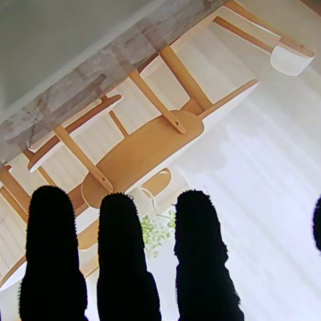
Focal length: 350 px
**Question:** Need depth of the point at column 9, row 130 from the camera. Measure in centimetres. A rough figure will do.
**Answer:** 36 cm

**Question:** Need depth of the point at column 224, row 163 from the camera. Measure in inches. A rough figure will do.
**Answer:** 17 in

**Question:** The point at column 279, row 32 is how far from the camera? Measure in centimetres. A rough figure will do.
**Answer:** 49 cm

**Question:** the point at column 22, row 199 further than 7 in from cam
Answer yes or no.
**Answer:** Yes

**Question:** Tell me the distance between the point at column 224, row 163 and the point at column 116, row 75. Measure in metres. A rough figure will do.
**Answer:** 0.17 m

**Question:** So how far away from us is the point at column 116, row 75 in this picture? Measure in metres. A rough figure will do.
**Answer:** 0.44 m

